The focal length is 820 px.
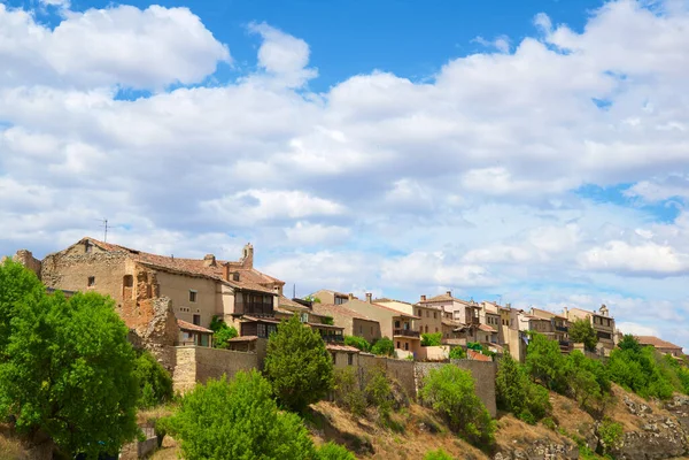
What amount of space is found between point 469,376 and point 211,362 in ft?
100

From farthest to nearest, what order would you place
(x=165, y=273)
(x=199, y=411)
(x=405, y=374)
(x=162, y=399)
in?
(x=405, y=374)
(x=165, y=273)
(x=162, y=399)
(x=199, y=411)

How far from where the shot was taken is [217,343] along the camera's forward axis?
204 ft

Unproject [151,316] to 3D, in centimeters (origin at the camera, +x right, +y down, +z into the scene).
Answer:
(-1306, 585, 5522)

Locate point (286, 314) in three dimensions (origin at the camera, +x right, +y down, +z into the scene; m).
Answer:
(-5.15, 7.49, 72.62)

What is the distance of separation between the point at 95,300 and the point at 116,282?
63.5 feet

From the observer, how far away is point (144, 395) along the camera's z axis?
159 feet

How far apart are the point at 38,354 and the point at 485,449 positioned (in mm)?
48650

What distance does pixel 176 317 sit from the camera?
191 ft

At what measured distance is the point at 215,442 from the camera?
40844mm

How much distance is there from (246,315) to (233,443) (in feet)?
82.6

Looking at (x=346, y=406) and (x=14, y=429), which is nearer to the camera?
(x=14, y=429)

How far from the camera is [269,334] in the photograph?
63.5m

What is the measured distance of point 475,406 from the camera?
7569 cm

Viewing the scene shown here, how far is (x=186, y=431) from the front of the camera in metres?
41.6

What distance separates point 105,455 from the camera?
133 ft

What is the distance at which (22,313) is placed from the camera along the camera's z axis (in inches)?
1465

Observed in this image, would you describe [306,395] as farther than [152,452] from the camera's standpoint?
Yes

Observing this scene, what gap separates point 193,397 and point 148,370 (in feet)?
26.3

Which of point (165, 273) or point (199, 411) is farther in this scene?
point (165, 273)

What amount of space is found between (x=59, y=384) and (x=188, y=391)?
13.8 m

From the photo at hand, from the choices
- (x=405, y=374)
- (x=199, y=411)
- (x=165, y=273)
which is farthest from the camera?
(x=405, y=374)

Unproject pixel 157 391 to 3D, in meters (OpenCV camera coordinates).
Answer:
(-11.44, 9.89, 50.12)
